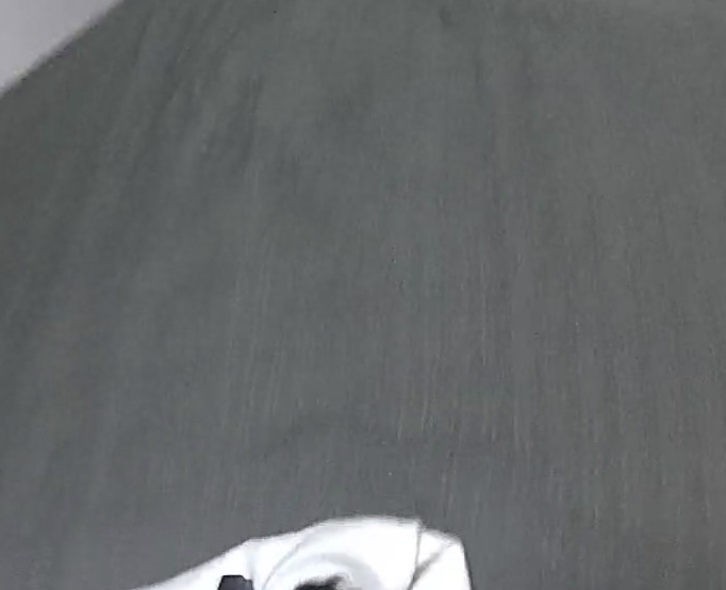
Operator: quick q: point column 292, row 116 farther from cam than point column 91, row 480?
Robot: Yes.
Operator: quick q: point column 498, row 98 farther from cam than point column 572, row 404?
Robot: Yes.
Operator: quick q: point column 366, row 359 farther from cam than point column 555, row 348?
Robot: Yes.
